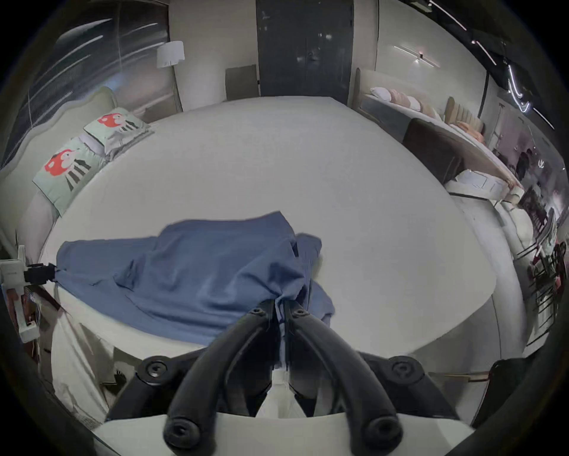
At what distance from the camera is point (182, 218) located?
0.242 metres

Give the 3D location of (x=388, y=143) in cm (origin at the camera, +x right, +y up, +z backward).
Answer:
(35.0, 28.8, -45.2)

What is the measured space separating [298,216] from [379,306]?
16.0cm

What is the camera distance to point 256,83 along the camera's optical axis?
56.56 inches

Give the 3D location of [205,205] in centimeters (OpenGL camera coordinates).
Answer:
(-13.3, 3.9, -26.1)

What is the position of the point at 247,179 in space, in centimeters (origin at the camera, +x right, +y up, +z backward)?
(-6.9, 9.2, -30.2)

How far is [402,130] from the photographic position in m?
1.283

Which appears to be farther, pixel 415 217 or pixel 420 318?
pixel 415 217

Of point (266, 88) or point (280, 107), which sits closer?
point (280, 107)

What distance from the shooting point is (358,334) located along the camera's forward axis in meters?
0.143

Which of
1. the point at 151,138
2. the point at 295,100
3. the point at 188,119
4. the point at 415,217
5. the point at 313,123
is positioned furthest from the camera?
the point at 295,100

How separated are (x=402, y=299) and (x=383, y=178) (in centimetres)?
25.6

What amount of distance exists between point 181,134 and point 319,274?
74.9 cm

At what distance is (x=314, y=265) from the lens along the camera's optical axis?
0.632ft

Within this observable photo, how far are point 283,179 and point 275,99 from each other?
0.998 meters

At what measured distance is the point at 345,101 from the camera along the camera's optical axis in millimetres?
2229

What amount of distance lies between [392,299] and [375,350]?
64 millimetres

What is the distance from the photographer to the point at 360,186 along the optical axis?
0.291 m

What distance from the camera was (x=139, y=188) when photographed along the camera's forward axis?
0.314m

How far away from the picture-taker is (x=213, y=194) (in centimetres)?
27.9

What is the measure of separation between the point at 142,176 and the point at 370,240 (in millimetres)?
570

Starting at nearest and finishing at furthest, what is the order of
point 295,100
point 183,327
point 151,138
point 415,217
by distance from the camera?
point 183,327 < point 415,217 < point 151,138 < point 295,100

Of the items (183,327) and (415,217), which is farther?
(415,217)
